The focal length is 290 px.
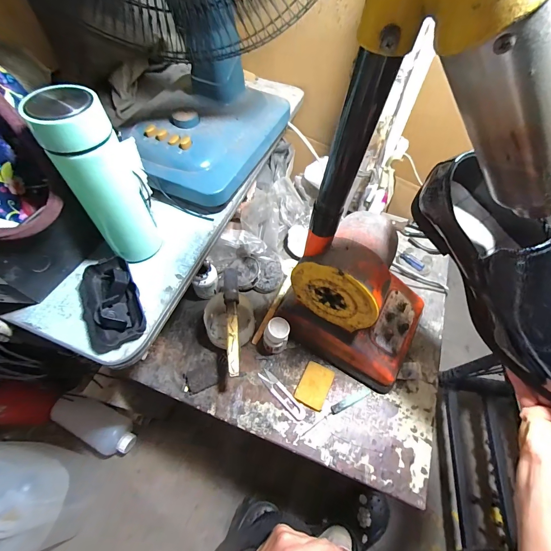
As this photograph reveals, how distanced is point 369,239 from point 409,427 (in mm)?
324

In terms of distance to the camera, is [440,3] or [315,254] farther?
[315,254]

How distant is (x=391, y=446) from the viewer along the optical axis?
459 millimetres

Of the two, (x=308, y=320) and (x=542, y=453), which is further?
(x=308, y=320)

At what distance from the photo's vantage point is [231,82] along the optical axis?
46.5cm

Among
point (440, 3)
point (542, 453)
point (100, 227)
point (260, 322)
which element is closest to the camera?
point (440, 3)

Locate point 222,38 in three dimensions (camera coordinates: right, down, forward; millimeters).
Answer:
(-75, -337, 408)

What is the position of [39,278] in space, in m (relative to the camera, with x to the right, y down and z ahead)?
(-0.276, 0.004, 0.335)

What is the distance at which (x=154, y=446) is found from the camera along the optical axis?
0.793 m

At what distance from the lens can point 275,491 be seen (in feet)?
2.463

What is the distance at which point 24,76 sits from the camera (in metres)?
0.372

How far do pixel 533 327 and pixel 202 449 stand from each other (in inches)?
31.67

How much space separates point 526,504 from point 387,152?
56.8cm

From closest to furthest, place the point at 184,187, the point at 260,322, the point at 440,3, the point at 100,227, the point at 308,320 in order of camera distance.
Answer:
the point at 440,3
the point at 100,227
the point at 184,187
the point at 308,320
the point at 260,322

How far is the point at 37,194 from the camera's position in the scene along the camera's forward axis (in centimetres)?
31.1

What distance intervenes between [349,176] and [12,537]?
2.441 ft

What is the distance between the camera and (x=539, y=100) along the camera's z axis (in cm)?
17.9

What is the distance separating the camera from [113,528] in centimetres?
67.4

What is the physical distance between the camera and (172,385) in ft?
1.609

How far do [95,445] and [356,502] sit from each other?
0.642 m

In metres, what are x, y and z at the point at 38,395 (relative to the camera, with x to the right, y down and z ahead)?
(-0.586, 0.297, 0.709)

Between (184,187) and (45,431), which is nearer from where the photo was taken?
(184,187)

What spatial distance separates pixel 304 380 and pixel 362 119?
409 millimetres
